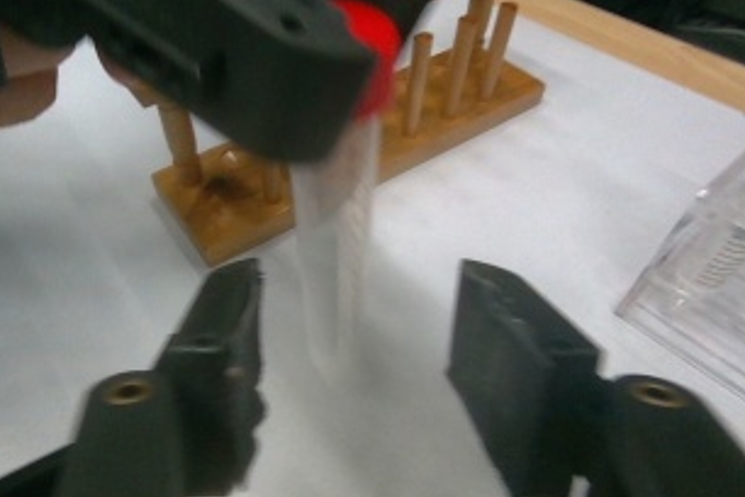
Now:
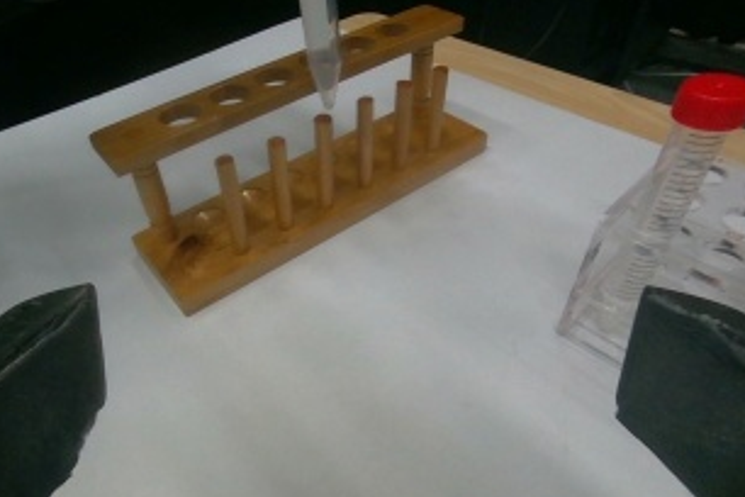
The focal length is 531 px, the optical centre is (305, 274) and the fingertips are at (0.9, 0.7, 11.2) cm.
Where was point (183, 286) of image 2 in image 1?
[208, 234]
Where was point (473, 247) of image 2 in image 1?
[525, 211]
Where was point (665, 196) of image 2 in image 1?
out of view
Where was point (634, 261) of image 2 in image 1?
[725, 245]
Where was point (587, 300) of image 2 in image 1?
[657, 282]
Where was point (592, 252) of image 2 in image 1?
[677, 229]
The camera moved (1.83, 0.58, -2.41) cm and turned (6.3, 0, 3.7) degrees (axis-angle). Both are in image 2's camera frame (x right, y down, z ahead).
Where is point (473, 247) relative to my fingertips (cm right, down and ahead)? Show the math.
Match in image 1: (525, 211)
Lens distortion: small
Without the rotation = (525, 211) rotated by (-6.3, 0, -3.7) degrees = (521, 256)
Parallax in x = 521 − 473 = 48 px
Pixels from centre = 521 − 305 = 216 px
Depth = (focal length × move right − pixels from centre × move ahead) / parallax = (531 × 1.83 − 216 × (-2.41)) / 48 = (971.73 − (-520.56)) / 48 = 1492.29 / 48 = 31.1 cm
Right of the camera = (x − centre x) × depth / focal length = (473 − 305) × 31.1 / 531 = 9.8 cm
Down from the camera = (y − centre y) × depth / focal length = (247 − 274) × 31.1 / 531 = -1.6 cm
Offset = (right, down, depth) − fingertips = (9.8, -1.6, 31.1) − (0.9, 0.7, 11.2) = (8.9, -2.3, 19.9) cm
Is that point where the fingertips would close? no
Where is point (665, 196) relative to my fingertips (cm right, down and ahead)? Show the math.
Match in image 1: out of view, so can't triangulate
Depth by eye ≈ 19.4 cm
Right of the camera ≈ 13.3 cm
Down from the camera ≈ -2.9 cm
Offset = (right, down, depth) − fingertips = (13.3, -2.9, 19.4) − (0.9, 0.7, 11.2) = (12.4, -3.6, 8.2) cm
Is that point where the fingertips would close? no
